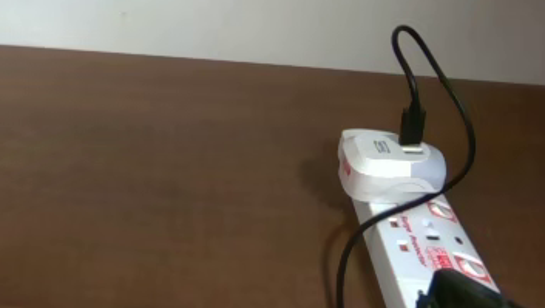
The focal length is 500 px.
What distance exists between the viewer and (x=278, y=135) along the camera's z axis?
1.603ft

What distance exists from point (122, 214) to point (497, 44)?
0.503 meters

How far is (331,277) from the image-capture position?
0.346 m

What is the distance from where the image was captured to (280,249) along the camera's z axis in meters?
0.360

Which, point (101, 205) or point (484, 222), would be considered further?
point (484, 222)

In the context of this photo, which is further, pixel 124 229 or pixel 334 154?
pixel 334 154

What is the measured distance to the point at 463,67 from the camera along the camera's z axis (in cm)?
65.6

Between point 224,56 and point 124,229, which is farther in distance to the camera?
point 224,56

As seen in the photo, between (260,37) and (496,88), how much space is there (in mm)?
294

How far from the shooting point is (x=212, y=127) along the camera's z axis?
482 millimetres

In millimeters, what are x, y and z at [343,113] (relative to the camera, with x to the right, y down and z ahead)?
(72, -43, 544)

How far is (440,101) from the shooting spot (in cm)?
60.3

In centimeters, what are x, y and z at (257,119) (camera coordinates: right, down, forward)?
(-1.7, -3.4, 50.6)

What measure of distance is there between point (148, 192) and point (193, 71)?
9.17 inches

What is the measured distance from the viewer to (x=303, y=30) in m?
0.608

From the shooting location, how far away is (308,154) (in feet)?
1.531

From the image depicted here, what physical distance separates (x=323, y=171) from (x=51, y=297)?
0.245 metres

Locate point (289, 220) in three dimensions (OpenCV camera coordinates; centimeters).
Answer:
(1.1, 4.9, 38.6)

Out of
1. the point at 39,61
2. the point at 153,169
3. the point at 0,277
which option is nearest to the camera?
the point at 0,277

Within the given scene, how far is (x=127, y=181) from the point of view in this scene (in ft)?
1.291

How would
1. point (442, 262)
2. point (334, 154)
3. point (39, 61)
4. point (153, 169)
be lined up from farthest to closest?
1. point (39, 61)
2. point (334, 154)
3. point (153, 169)
4. point (442, 262)

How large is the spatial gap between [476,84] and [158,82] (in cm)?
38.9

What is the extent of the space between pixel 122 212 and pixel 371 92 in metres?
0.343
